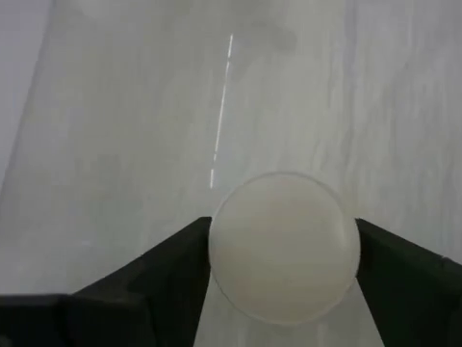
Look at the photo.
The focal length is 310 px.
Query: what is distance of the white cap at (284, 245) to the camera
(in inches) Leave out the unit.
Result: 3.4
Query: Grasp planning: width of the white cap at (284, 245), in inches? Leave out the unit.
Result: 1.6
